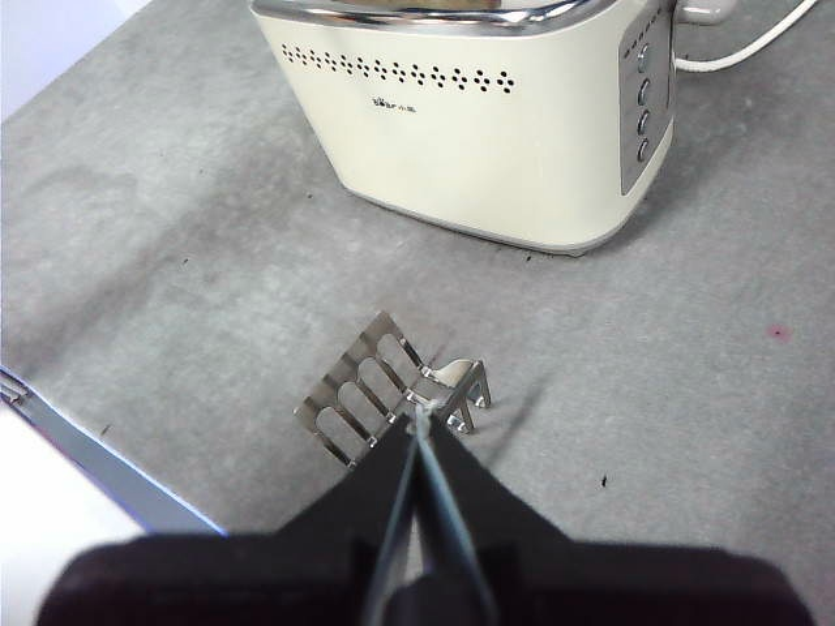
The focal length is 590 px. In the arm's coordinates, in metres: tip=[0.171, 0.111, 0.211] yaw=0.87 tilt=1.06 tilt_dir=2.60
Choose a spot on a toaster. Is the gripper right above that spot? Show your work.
Toaster: at (502, 120)
Spot straight below the gripper: (531, 615)
Gap right in the image: about 0.022 m (measured in the arm's xy plane; from this camera angle, the point appears left of the landing spot)
Gap up in the image: about 0.213 m
Image right, in the arm's axes = (cos(yaw), sin(yaw)) = (cos(0.87), sin(0.87)) = (0.645, 0.764)
Image up, in the arm's axes = (-sin(yaw), cos(yaw)) = (-0.764, 0.645)
Move = gap right * image right + gap up * image up = 0.022 * (0.645, 0.764) + 0.213 * (-0.764, 0.645) = (-0.149, 0.154) m
Goal = tip + move = (0.171, 0.111) + (-0.149, 0.154) = (0.022, 0.265) m
Distance to move = sqrt((-0.149)^2 + 0.154^2) = 0.214 m
Lined up (within 0.02 m)? 0.214 >= 0.02, so no
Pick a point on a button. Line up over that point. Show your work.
Button: at (645, 85)
Spot straight below the gripper: (531, 615)
Gap right in the image: about 0.099 m
Gap up in the image: about 0.236 m
Image right, in the arm's axes = (cos(yaw), sin(yaw)) = (cos(0.87), sin(0.87)) = (0.645, 0.764)
Image up, in the arm's axes = (-sin(yaw), cos(yaw)) = (-0.764, 0.645)
Move = gap right * image right + gap up * image up = 0.099 * (0.645, 0.764) + 0.236 * (-0.764, 0.645) = (-0.116, 0.228) m
Goal = tip + move = (0.171, 0.111) + (-0.116, 0.228) = (0.055, 0.339) m
Distance to move = sqrt((-0.116)^2 + 0.228^2) = 0.256 m
Lined up before the move (within 0.02 m)? 0.256 >= 0.02, so no
